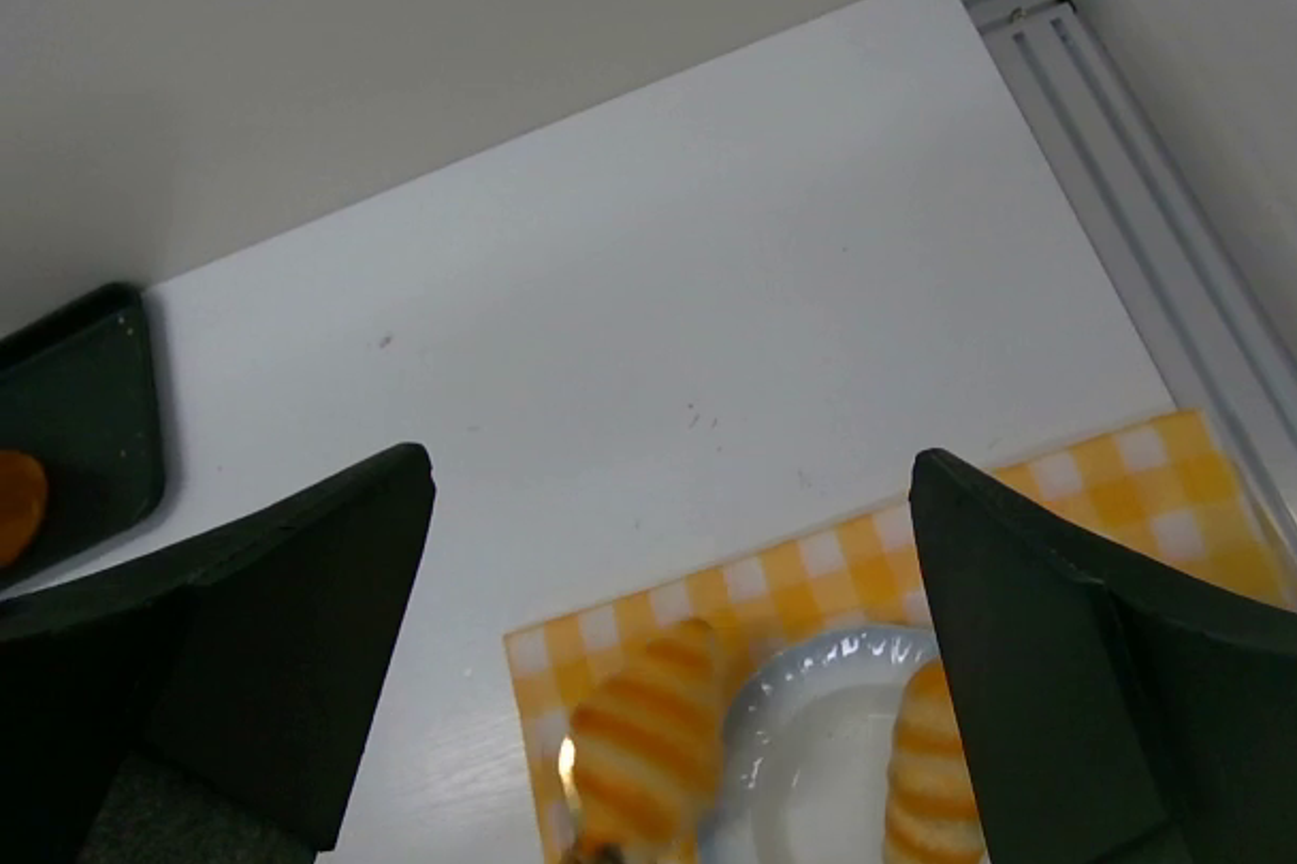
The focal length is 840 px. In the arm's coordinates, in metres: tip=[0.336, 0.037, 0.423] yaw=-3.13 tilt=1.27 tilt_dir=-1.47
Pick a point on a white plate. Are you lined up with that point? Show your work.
White plate: pixel (811, 722)
Going straight down, the gripper lands at: (869, 625)
Error right in the image: about -0.038 m
Error up in the image: about -0.052 m
Image right, in the arm's axes = (cos(yaw), sin(yaw)) = (cos(-3.13), sin(-3.13)) = (-1.000, -0.012)
Image up, in the arm's axes = (-sin(yaw), cos(yaw)) = (0.012, -1.000)
Move = error right * image right + error up * image up = -0.038 * (-1.000, -0.012) + (-0.052) * (0.012, -1.000) = (0.037, 0.052) m
Target = tip + move = (0.336, 0.037) + (0.037, 0.052) = (0.373, 0.089) m
Distance to move = sqrt(0.037^2 + 0.052^2) = 0.064 m
Lined up (within 0.02 m)? 0.064 >= 0.02, so no
